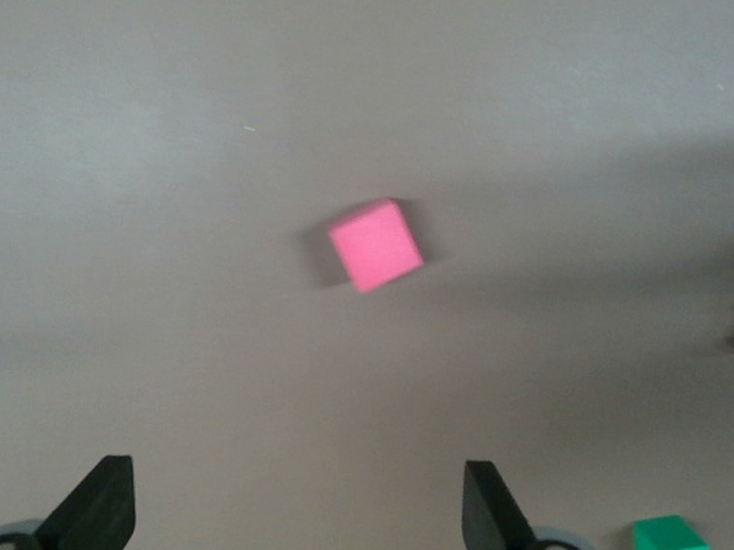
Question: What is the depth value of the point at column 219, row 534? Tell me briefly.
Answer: The depth of the point at column 219, row 534 is 588 mm.

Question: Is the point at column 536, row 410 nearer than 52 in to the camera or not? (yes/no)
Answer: Yes.

